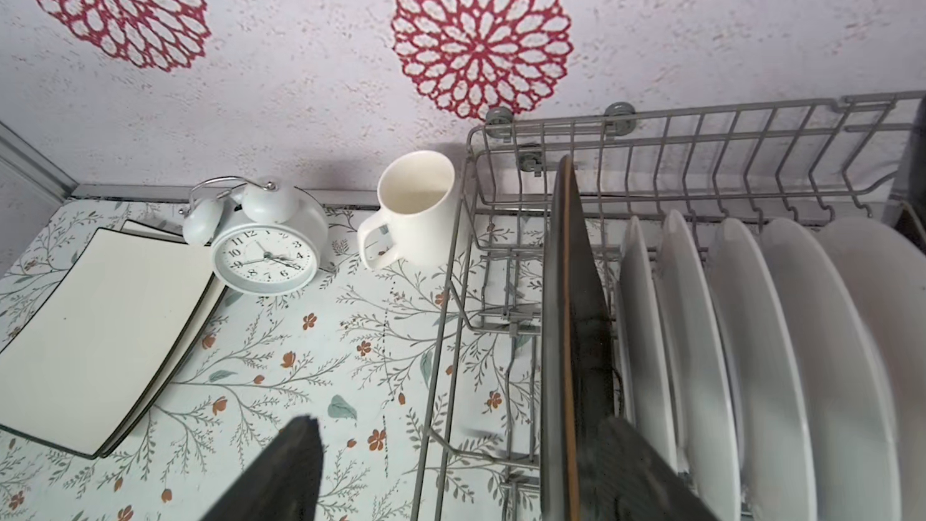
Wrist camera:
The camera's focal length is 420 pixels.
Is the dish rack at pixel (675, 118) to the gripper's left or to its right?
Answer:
right
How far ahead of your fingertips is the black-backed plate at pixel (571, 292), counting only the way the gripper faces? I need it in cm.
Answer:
approx. 9.6 centimetres
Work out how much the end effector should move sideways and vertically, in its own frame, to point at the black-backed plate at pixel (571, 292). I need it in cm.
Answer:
right: 5.1 centimetres / down: 3.3 centimetres
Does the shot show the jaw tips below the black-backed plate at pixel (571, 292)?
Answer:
yes
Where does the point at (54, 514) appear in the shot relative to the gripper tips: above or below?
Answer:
below
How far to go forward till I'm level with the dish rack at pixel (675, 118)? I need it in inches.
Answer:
approx. 13.7 inches
